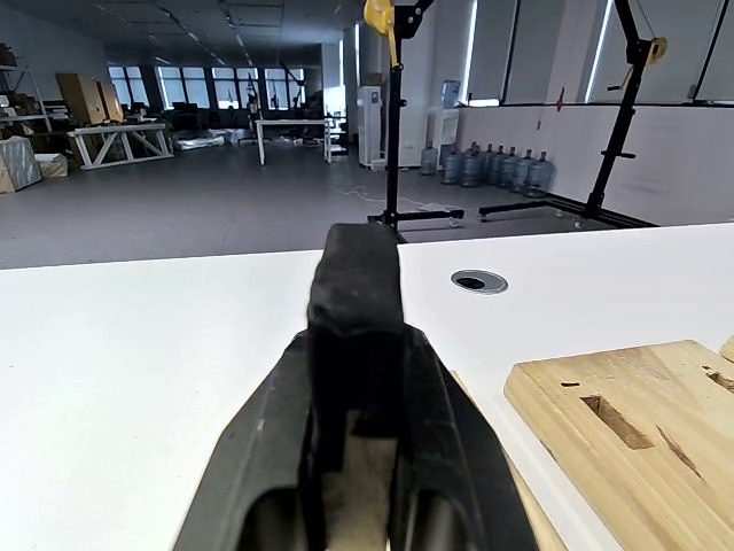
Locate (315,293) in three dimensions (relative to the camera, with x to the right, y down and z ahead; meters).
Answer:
(-0.010, -0.001, 0.065)

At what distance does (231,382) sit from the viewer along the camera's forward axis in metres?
0.210

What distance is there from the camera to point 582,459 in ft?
0.492

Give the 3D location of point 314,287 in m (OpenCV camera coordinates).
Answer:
(-0.010, -0.003, 0.067)

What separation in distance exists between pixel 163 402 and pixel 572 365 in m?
0.226

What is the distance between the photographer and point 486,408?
0.193 meters

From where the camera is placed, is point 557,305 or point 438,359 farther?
point 557,305

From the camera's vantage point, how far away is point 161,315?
0.889 feet

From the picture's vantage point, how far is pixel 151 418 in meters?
0.188

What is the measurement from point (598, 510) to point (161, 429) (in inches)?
8.12

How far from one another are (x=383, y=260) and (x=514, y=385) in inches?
5.89

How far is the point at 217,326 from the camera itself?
258 millimetres

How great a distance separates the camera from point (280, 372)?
7.3 centimetres

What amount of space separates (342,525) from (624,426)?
0.478 feet

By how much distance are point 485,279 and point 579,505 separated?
0.208 meters

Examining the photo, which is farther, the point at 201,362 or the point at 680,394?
the point at 201,362

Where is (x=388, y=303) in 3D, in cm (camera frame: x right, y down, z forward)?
(0.4, 0.1, 6.3)

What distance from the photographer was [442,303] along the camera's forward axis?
0.951 ft

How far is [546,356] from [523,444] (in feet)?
0.265

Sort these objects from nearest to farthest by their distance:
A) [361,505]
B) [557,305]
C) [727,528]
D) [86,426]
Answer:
1. [361,505]
2. [727,528]
3. [86,426]
4. [557,305]

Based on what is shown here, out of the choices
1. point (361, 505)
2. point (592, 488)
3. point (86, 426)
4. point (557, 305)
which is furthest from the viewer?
point (557, 305)

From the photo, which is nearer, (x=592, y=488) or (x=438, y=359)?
(x=438, y=359)

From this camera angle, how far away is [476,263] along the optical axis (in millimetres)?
354
